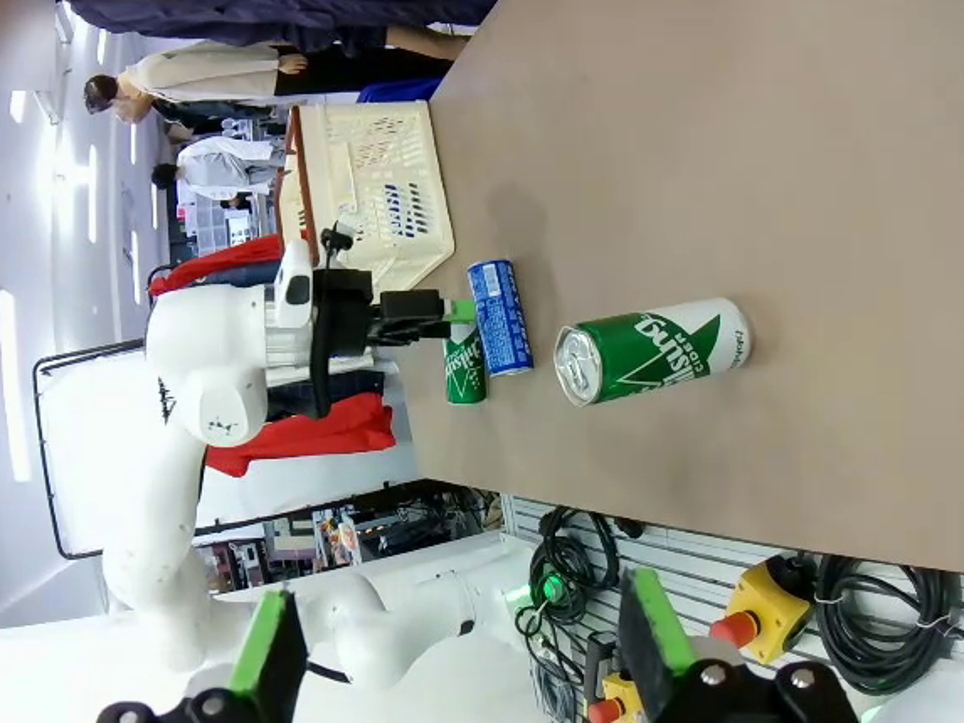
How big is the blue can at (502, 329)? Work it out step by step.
True span ≈ 13.3 cm
Edge pixels: (487, 261), (512, 374)
Apparent span = √((512 - 487)² + (374 - 261)²) = 116 px
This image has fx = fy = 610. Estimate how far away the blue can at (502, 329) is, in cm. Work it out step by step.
Depth = focal length · true span / apparent span = 610 · 13.3 / 116 = 69.9 cm
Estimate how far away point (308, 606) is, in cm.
91.0
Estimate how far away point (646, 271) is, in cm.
48.6
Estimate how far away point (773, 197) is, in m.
0.347
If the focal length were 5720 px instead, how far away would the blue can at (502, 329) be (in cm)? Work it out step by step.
Depth = focal length · true span / apparent span = 5720 · 13.3 / 116 = 655.8 cm
